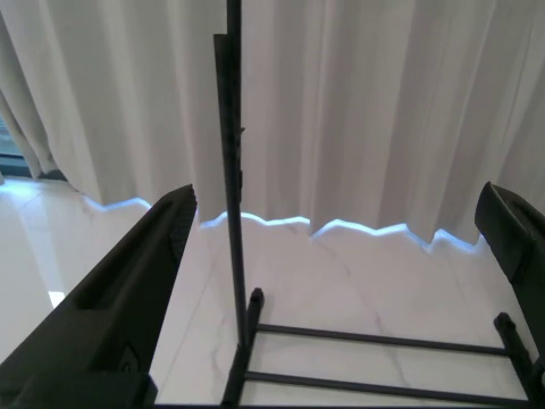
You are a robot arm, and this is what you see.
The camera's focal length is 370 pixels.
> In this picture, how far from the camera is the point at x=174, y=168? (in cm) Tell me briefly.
It's 141 cm away.
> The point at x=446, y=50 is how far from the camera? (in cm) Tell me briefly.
105 cm or so.
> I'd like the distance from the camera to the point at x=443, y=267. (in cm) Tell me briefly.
Roughly 123 cm.
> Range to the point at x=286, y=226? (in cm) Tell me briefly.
That's 141 cm.
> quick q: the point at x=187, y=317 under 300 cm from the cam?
yes
